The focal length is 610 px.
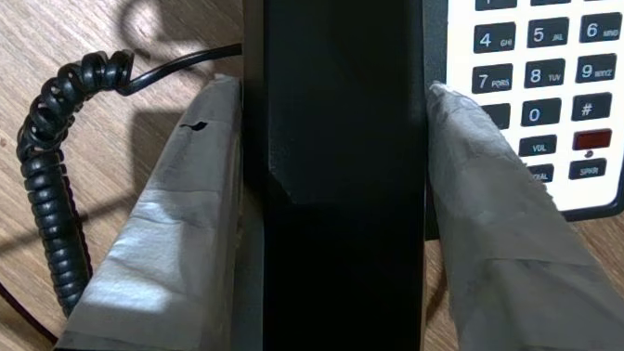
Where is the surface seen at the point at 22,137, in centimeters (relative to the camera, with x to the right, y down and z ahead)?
(-11.9, -1.6, 24.1)

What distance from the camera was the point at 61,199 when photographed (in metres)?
0.250

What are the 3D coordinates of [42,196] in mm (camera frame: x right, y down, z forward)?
(-113, 9, 246)

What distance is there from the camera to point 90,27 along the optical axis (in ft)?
0.775

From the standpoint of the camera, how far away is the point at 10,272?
26.2 cm

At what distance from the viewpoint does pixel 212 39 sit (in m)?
0.244

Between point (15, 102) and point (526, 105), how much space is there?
200 millimetres

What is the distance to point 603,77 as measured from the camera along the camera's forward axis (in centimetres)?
21.6

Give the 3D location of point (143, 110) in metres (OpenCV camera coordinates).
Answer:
(-0.072, -0.028, 0.253)

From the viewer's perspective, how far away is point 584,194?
0.243 meters

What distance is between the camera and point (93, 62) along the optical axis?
236 millimetres

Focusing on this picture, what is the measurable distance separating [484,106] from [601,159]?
0.056 m

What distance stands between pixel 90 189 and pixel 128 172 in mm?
19

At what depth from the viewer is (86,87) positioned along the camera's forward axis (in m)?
0.238

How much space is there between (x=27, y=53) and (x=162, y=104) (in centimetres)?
5.8

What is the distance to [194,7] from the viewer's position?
0.239 metres

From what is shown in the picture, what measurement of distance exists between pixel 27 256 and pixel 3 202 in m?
0.027
